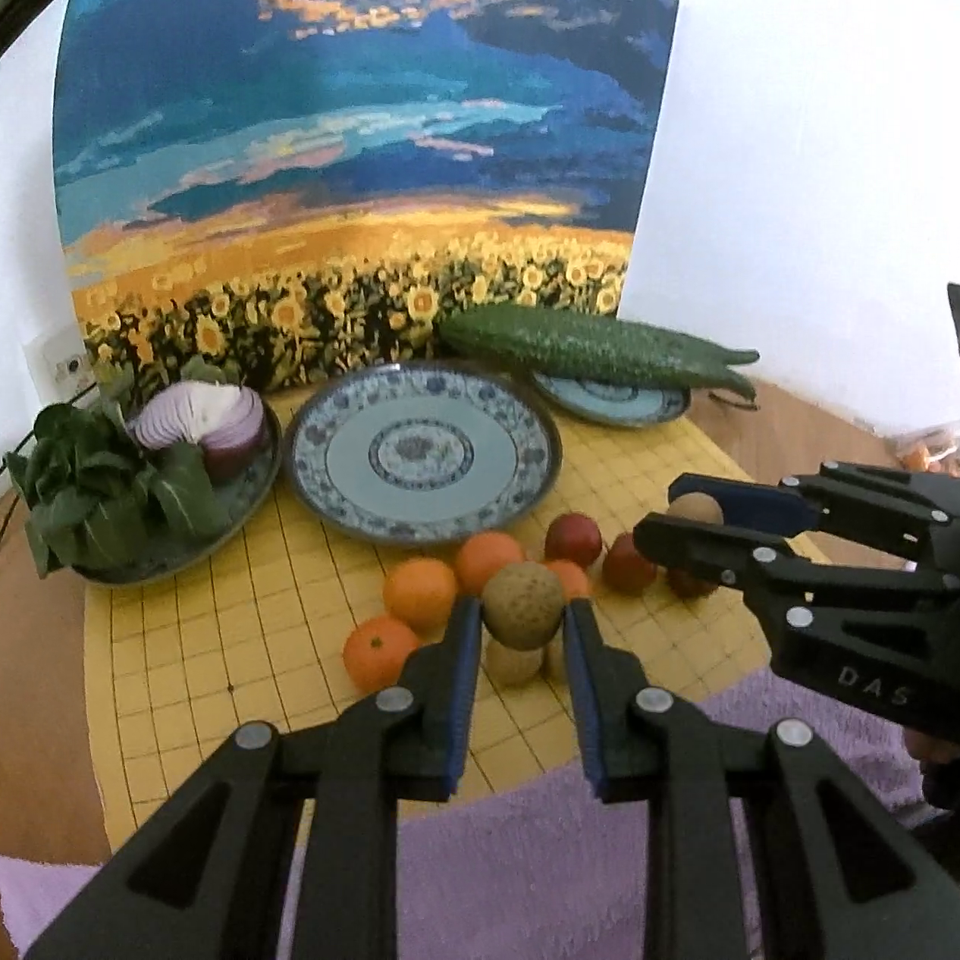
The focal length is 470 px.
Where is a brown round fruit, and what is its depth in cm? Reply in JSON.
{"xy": [523, 606], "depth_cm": 11.5}
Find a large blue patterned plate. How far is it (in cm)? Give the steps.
Position in the image: (537, 460)
Edge pixels: (285, 469), (558, 439)
Apparent size = √((558 - 285)² + (469 - 439)²) = 275 px
Actual size ≈ 17.1 cm
Depth = focal length × actual size / apparent size = 470 × 17.1 / 275 = 29.2 cm
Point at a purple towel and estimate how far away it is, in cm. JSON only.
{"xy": [537, 847], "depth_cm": 14.3}
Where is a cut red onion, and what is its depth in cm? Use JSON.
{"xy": [218, 437], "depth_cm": 22.0}
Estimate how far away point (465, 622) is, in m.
0.10
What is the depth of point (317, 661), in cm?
19.2
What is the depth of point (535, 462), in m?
0.29
